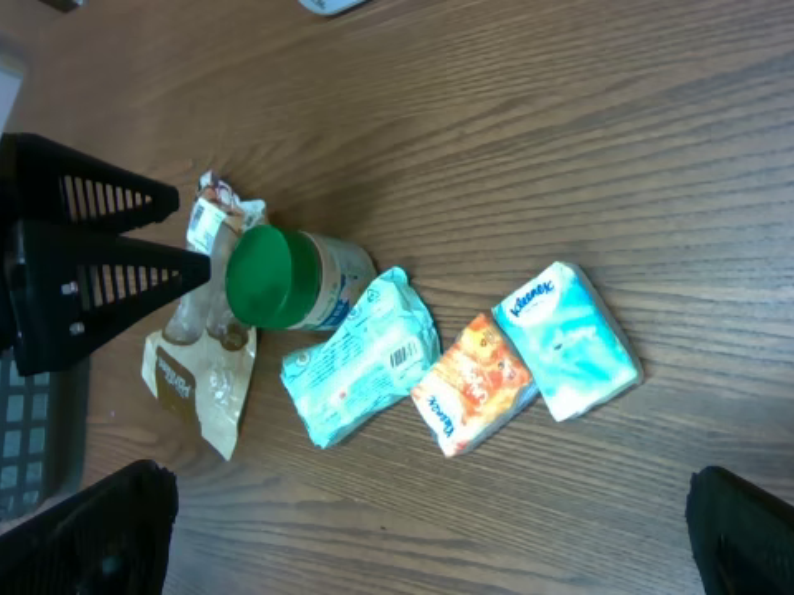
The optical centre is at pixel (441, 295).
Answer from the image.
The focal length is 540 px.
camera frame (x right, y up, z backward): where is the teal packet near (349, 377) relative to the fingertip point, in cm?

(-6.2, -2.1, -27.2)

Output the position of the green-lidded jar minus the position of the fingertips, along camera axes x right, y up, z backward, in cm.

(-8.5, 4.8, -23.3)

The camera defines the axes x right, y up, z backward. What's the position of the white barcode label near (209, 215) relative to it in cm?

(-20.1, 6.9, -46.3)

